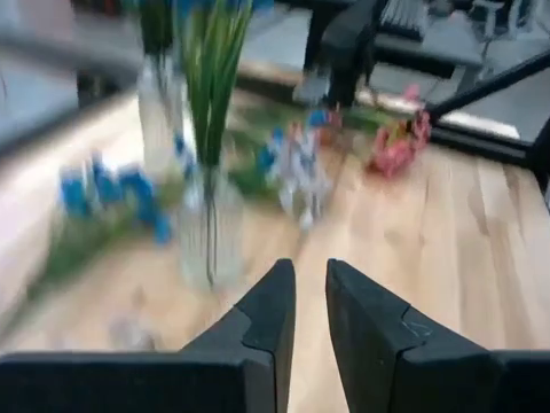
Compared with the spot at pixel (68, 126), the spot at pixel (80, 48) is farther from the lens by 2500 millimetres.
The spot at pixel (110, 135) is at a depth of 564 millimetres.
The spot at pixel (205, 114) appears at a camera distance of 279 millimetres.
